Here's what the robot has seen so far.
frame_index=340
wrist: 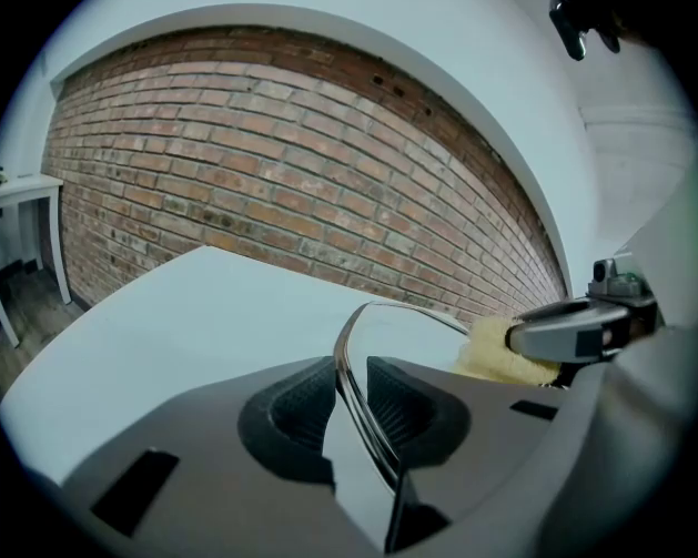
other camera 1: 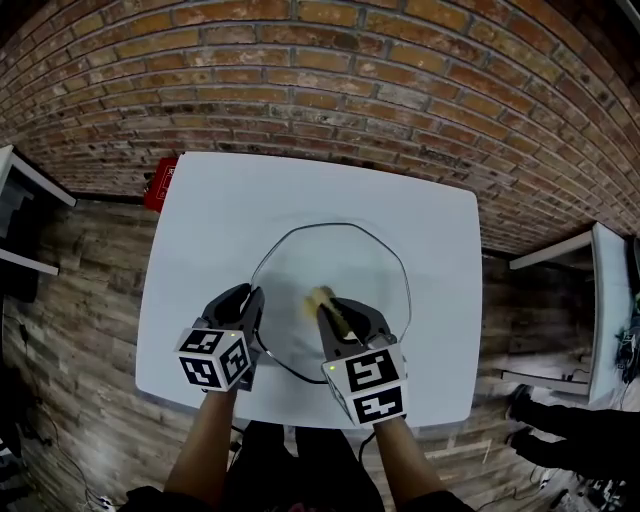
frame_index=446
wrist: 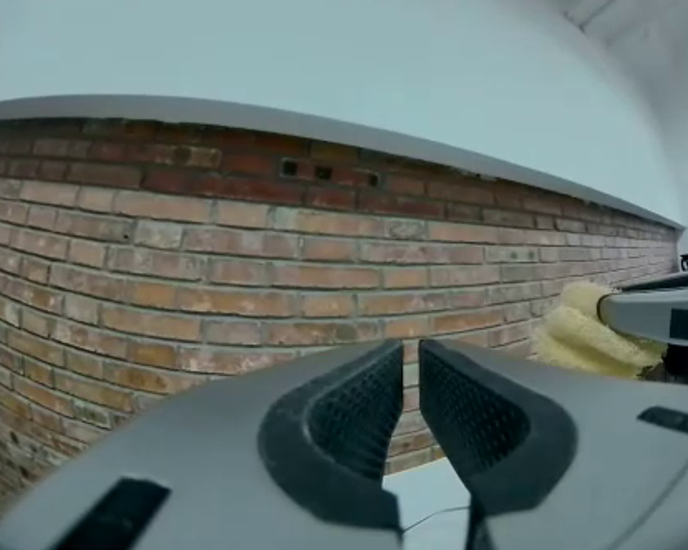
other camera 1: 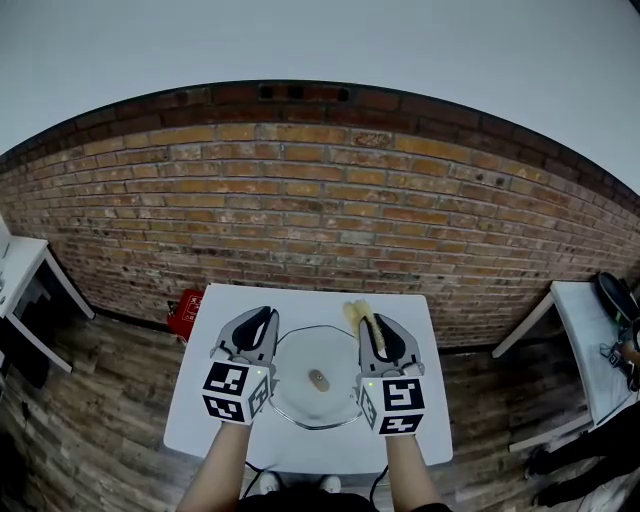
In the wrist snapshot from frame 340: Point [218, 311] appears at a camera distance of 18.3 centimetres.
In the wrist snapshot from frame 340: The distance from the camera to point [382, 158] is 42.5 centimetres.
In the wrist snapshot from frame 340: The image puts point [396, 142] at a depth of 41.0 centimetres.
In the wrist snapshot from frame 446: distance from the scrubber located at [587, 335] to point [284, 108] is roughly 51.6 centimetres
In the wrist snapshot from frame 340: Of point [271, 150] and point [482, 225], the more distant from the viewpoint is point [482, 225].
